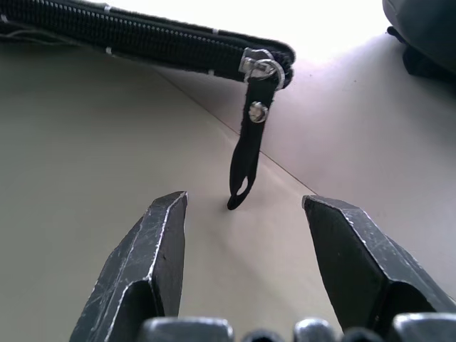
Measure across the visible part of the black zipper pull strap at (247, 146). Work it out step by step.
Real size ≈ 5.7 cm
Opposite edges: (232, 209), (264, 79)
Size in pixels = √((264 - 232)² + (209 - 79)²) = 134 px
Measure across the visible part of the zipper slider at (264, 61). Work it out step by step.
Real size ≈ 1.2 cm
Opposite edges: (260, 79), (267, 51)
Size in pixels = √((267 - 260)² + (79 - 51)²) = 29 px
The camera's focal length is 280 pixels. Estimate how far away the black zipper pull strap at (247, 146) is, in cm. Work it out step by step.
Distance from the camera = focal length · real size / size in pixels = 280 · 5.7 / 134 = 11.9 cm
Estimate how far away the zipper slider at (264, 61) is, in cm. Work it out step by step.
Distance from the camera = focal length · real size / size in pixels = 280 · 1.2 / 29 = 11.6 cm
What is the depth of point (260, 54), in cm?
11.2
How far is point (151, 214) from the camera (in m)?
0.07
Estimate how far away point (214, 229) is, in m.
0.12
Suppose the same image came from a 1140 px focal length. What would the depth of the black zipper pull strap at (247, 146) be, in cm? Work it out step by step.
Distance from the camera = focal length · real size / size in pixels = 1140 · 5.7 / 134 = 48.5 cm
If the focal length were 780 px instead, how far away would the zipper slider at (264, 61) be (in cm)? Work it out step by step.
Distance from the camera = focal length · real size / size in pixels = 780 · 1.2 / 29 = 32.3 cm
